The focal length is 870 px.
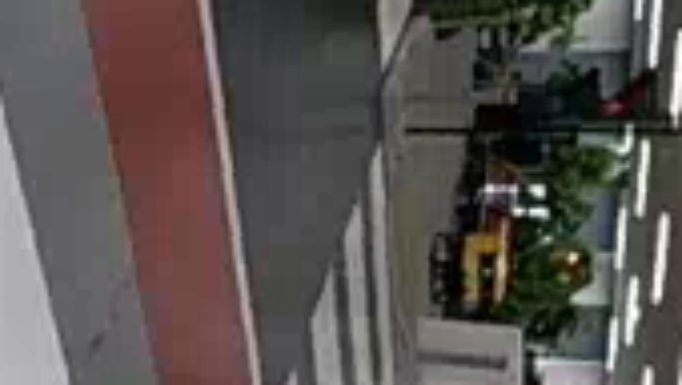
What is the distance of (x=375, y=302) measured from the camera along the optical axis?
6.38 metres

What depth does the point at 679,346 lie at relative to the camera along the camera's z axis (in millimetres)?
9618

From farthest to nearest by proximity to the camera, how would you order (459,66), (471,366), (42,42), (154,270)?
(459,66)
(471,366)
(154,270)
(42,42)

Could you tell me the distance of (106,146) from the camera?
7.498ft

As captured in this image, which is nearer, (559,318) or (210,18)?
(210,18)

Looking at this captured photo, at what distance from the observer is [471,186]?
11.54 metres

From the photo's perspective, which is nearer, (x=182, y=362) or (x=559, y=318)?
(x=182, y=362)

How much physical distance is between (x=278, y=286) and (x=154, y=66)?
174.1 centimetres

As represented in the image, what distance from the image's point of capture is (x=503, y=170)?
11.89 m

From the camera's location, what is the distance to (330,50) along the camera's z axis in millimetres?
5154

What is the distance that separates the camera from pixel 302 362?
459.2 centimetres

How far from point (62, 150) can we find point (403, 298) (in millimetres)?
5761

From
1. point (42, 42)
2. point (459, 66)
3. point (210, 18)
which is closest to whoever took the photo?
point (42, 42)

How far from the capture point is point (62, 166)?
2035 mm

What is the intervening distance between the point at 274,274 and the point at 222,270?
2.515 ft

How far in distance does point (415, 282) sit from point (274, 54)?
4.57 metres

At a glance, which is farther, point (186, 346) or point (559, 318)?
point (559, 318)

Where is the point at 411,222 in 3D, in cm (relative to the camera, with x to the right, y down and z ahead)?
(55.6, 26.1, 779.0)

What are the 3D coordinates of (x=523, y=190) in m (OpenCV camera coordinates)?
(2.244, -0.022, 11.923)

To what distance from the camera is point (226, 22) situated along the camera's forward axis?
3.29 meters

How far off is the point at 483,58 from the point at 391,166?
3.28m

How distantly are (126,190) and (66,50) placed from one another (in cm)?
49.8

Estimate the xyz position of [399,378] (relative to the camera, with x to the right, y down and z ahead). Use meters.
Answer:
(0.434, 1.522, 7.330)
